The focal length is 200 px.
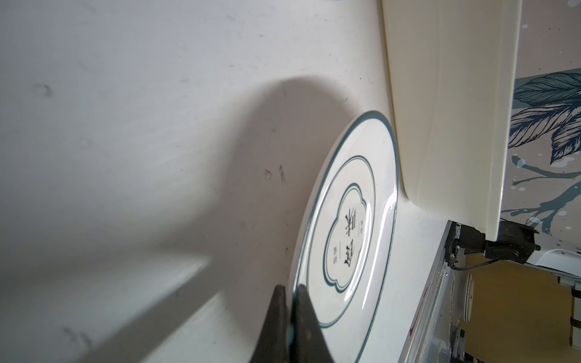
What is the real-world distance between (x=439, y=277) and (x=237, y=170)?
611mm

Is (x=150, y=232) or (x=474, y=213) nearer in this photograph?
(x=150, y=232)

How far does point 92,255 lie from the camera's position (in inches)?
2.41

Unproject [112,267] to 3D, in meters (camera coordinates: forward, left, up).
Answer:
(0.065, 0.056, -0.027)

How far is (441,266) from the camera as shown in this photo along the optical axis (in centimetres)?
52.0

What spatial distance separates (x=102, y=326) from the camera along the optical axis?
0.065 meters

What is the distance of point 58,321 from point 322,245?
0.379 feet

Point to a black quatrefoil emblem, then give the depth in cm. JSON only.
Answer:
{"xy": [349, 232], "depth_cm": 16.0}

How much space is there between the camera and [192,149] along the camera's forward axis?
7.7cm

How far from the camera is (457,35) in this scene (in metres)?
0.151

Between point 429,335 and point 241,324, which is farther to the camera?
point 429,335

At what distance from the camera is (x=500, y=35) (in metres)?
0.134

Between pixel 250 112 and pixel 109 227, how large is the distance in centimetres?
6.5

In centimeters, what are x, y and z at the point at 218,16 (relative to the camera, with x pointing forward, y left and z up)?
(8.1, 2.8, 6.0)

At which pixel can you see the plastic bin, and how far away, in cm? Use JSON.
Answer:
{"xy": [440, 94], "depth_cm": 17.7}

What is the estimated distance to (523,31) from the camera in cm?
58.2

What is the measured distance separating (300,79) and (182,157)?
77 millimetres

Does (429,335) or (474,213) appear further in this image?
(429,335)

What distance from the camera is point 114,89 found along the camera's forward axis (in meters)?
0.061
